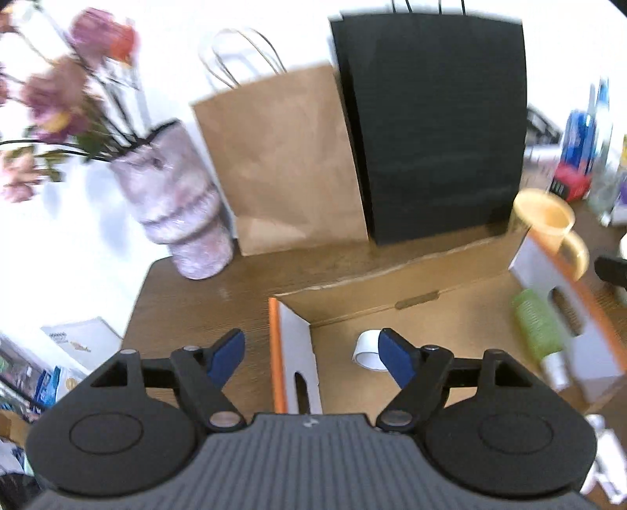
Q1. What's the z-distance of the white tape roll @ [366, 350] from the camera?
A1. Approximately 0.276 m

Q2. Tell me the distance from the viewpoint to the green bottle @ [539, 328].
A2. Approximately 0.252 m

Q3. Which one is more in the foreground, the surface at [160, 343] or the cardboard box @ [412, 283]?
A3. The cardboard box @ [412, 283]

